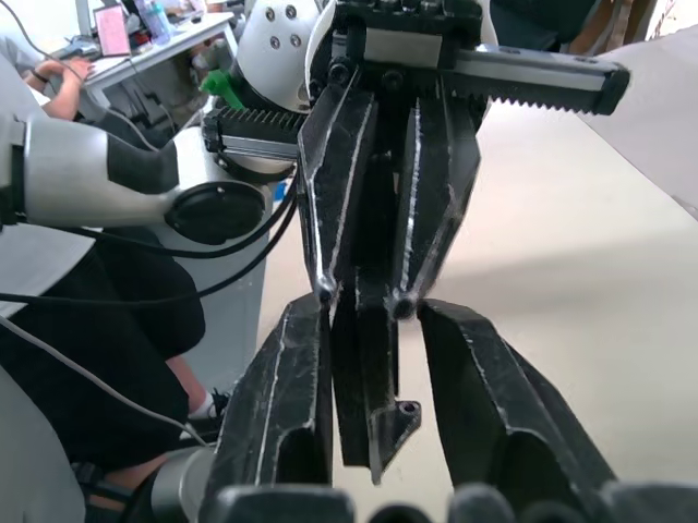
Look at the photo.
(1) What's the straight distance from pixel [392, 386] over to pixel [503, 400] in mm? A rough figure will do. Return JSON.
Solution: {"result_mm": 27}
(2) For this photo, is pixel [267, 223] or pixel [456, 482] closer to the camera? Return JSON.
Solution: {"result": "pixel [456, 482]"}
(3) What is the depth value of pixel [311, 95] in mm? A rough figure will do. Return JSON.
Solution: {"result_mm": 120}
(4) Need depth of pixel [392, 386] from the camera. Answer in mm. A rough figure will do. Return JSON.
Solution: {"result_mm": 86}
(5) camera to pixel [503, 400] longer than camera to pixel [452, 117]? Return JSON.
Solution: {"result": false}
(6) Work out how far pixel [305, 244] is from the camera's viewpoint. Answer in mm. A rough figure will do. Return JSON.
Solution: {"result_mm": 81}
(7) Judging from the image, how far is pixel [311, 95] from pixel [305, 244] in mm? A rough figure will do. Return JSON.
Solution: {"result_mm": 58}
